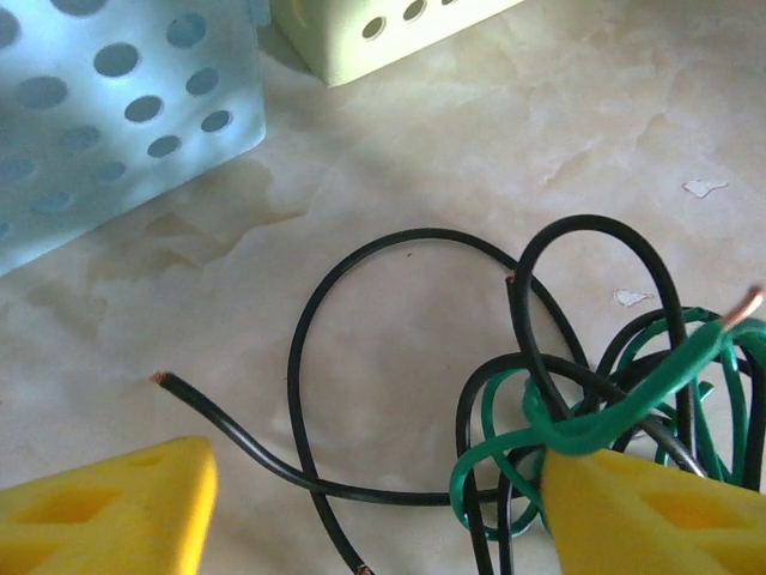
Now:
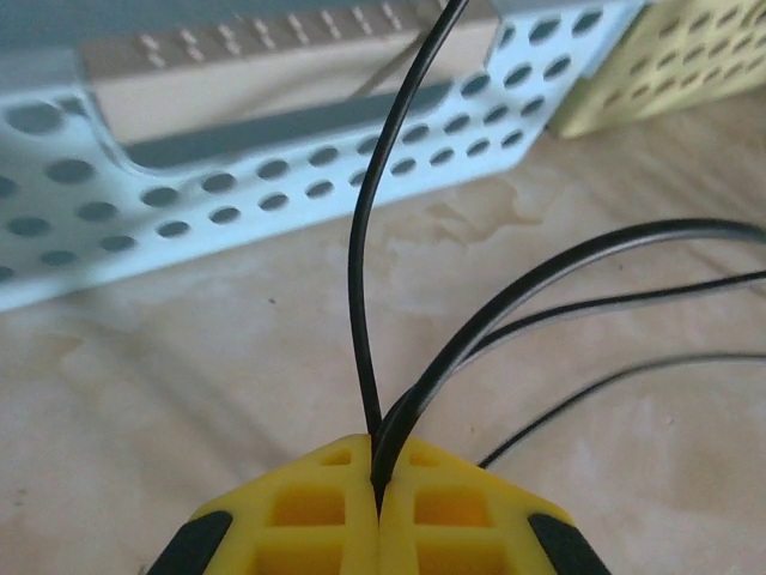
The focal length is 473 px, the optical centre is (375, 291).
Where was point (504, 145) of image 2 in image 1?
[215, 130]
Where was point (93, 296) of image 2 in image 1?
out of view
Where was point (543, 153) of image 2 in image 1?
[311, 110]
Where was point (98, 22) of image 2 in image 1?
out of view
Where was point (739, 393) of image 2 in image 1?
hidden
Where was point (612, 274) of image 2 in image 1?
[396, 268]
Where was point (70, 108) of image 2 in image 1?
out of view
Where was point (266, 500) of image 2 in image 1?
on the gripper
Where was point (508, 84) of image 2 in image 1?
[118, 75]
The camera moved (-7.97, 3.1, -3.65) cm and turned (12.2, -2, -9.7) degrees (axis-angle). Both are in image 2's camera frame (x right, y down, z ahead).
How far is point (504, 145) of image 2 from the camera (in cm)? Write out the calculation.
Same point in image 1: (215, 130)
Lens distortion: small
With the camera's turn undone = (215, 130) rotated by (-12.2, 2, 9.7) degrees = (260, 216)
Disparity in x = 260 - 504 = -244 px
Pixels from centre = 260 - 375 = -115 px
Depth = (focal length × move right - pixels from centre × move ahead) / disparity = (473 × (-7.97) - (-115) × (-3.65)) / (-244) = (-3769.81 - 419.75) / (-244) = -4189.56 / (-244) = 17.2 cm
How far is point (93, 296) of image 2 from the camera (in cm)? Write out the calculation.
Same point in image 1: out of view, so can't triangulate
Estimated depth ≈ 14.3 cm
